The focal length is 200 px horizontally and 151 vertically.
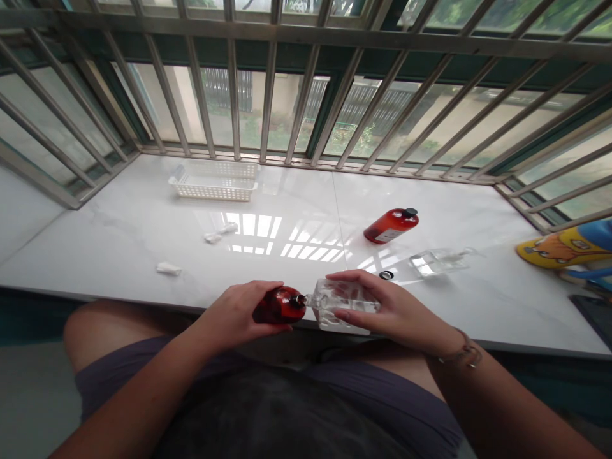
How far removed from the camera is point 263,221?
3.844ft

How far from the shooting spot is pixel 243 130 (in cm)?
347.4

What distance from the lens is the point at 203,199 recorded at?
1.836ft

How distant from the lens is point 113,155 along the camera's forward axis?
0.57 meters

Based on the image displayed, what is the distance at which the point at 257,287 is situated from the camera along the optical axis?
0.999ft

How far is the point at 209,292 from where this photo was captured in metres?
0.41

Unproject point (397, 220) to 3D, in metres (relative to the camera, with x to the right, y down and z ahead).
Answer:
(0.208, -0.029, 0.530)

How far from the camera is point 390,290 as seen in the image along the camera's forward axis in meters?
0.30

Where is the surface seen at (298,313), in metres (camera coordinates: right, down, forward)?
(-0.015, 0.178, 0.326)

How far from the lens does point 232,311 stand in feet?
0.90

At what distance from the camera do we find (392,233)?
54.8 centimetres

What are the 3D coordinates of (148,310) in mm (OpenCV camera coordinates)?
(-446, 311, 479)
